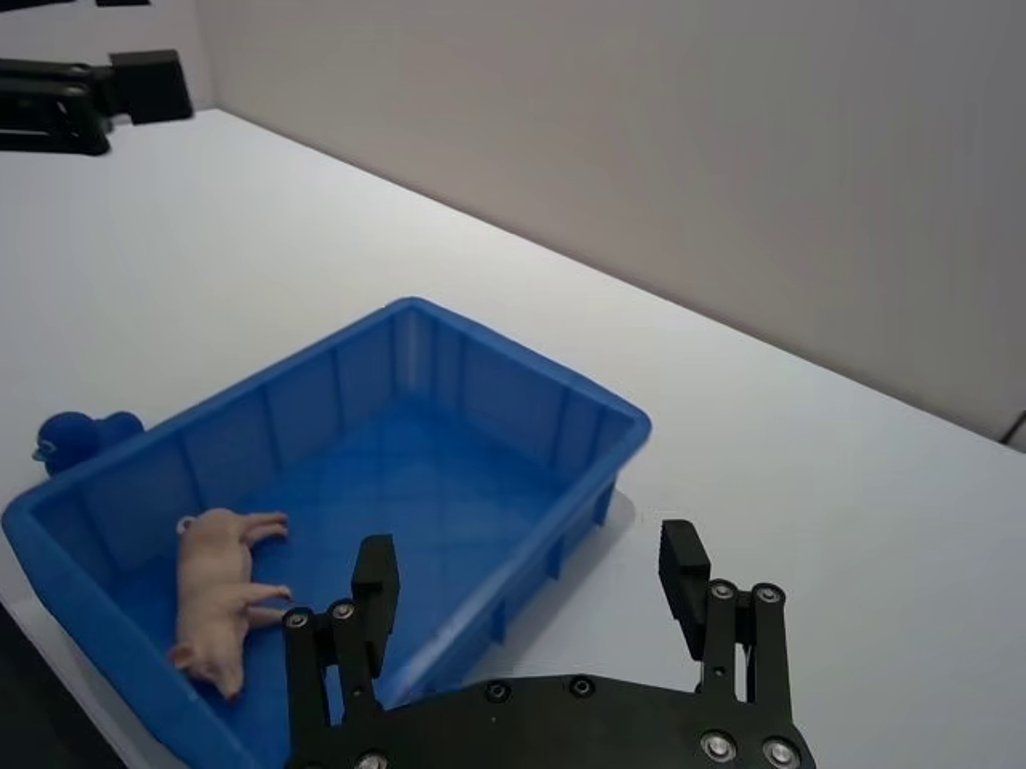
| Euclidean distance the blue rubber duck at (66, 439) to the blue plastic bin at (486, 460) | 0.226 m |
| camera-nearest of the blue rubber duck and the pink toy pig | the pink toy pig |
